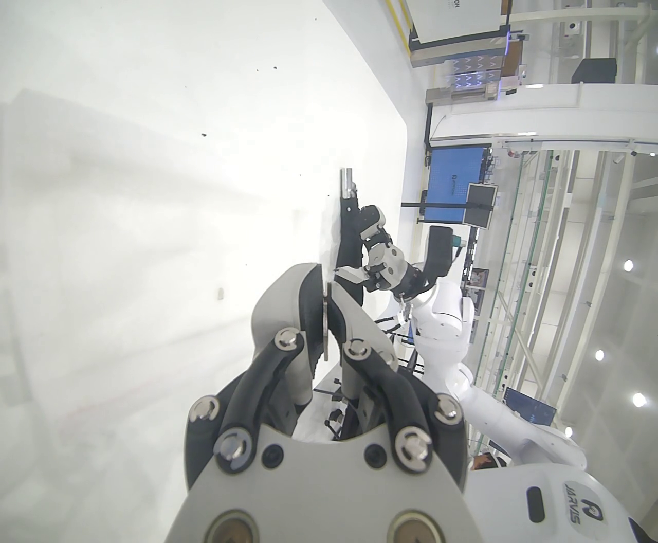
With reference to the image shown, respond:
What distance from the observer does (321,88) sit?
0.334m

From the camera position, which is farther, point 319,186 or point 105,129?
point 319,186

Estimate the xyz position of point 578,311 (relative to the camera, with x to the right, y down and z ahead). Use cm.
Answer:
(383.5, 48.2, 342.0)

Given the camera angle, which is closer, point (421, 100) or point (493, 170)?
point (421, 100)

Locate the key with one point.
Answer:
(326, 335)

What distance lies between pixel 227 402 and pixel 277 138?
28.3cm

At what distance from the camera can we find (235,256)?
23.5 cm

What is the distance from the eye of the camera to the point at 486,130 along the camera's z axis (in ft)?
10.748

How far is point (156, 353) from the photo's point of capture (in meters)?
0.179

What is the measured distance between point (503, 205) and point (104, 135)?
16.367ft

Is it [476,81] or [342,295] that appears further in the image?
[476,81]

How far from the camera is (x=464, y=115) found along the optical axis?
3.381 m

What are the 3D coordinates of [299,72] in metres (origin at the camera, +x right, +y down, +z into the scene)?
(-0.027, -0.252, 0.289)

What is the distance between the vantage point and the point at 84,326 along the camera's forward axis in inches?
5.45

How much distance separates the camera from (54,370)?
127 mm

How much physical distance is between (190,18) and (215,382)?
11.92 inches

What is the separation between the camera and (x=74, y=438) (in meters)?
0.150

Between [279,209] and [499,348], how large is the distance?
5.431 metres
